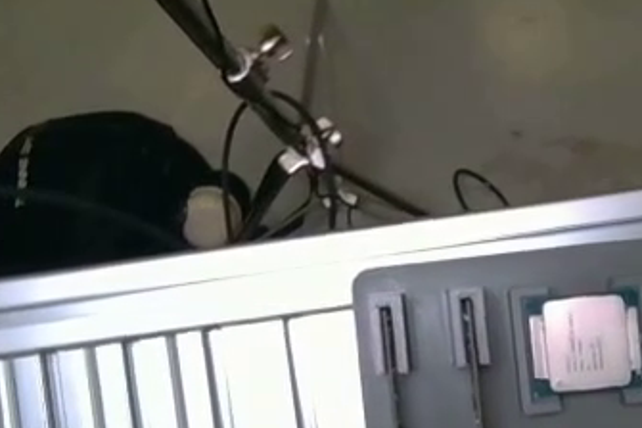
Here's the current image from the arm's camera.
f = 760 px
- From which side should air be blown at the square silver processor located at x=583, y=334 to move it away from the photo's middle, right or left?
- left
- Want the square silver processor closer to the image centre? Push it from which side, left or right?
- right
